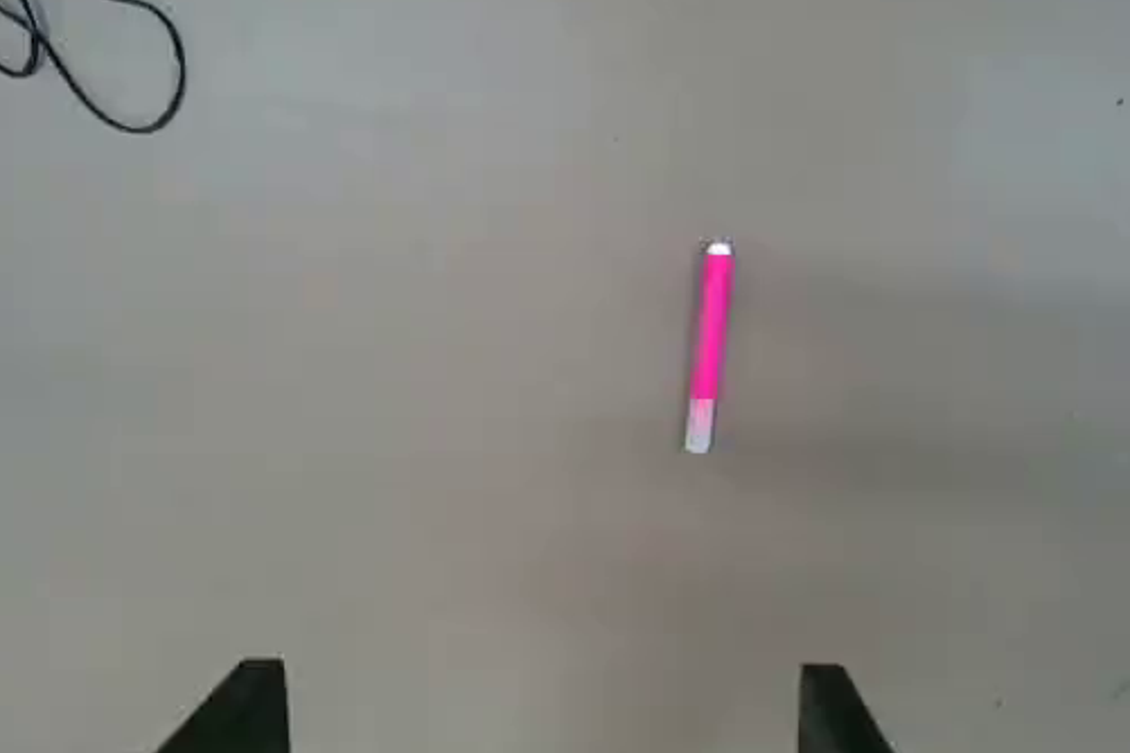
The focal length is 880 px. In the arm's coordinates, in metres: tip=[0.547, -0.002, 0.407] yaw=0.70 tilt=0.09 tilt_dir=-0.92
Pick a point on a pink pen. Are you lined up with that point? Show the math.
Pink pen: at (709, 348)
Going straight down, the gripper lands at: (595, 335)
Gap right in the picture ≈ 0.071 m
Gap up in the picture ≈ -0.006 m
Picture right, in the arm's axes = (cos(yaw), sin(yaw)) = (cos(0.70), sin(0.70)) = (0.765, 0.644)
Picture up, in the arm's axes = (-sin(yaw), cos(yaw)) = (-0.644, 0.765)
Move = gap right * picture right + gap up * picture up = 0.071 * (0.765, 0.644) + (-0.006) * (-0.644, 0.765) = (0.058, 0.041) m
Goal = tip + move = (0.547, -0.002) + (0.058, 0.041) = (0.605, 0.039) m
Length of the move = sqrt(0.058^2 + 0.041^2) = 0.071 m
Lined up (within 0.02 m)? 0.071 >= 0.02, so no
